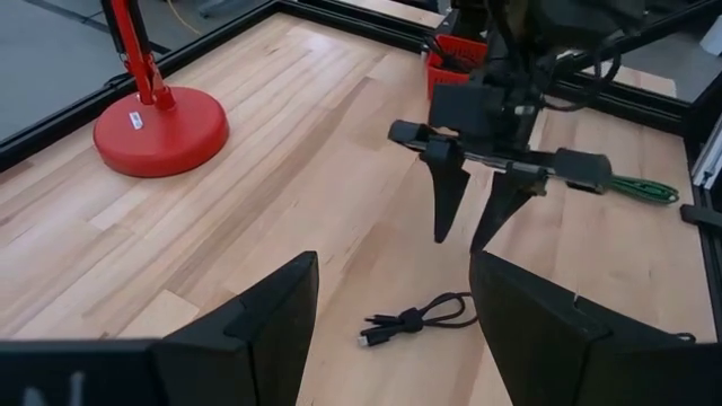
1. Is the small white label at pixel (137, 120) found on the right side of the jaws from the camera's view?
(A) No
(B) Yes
(A)
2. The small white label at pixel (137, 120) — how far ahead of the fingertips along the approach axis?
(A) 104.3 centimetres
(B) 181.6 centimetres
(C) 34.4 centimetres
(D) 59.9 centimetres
(C)
